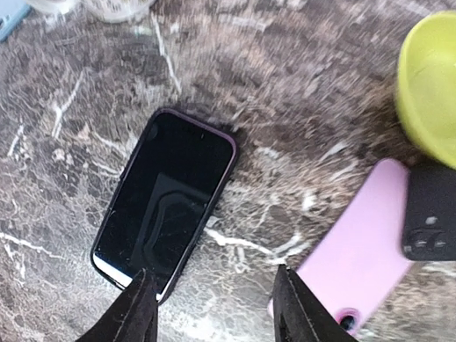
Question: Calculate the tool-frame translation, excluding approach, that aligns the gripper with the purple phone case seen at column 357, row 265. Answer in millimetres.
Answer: 101 millimetres to the right / 78 millimetres down

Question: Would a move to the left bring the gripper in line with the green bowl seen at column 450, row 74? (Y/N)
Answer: N

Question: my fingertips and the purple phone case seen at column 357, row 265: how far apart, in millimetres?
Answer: Around 143 millimetres

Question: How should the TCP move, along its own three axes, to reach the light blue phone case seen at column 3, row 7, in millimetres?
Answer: 296 millimetres to the left / 104 millimetres up / 304 millimetres forward

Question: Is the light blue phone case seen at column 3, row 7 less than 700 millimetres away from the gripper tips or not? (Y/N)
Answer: Y

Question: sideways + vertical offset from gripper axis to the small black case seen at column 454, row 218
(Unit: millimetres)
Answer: 178 millimetres to the right / 44 millimetres down

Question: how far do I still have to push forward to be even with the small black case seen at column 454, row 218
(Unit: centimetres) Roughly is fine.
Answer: Around 6 centimetres

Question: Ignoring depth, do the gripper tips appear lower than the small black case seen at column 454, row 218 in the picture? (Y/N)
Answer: Y

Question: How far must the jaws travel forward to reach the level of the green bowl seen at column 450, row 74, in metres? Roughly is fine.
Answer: Around 0.13 metres

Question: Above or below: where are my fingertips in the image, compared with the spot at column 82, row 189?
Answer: Below

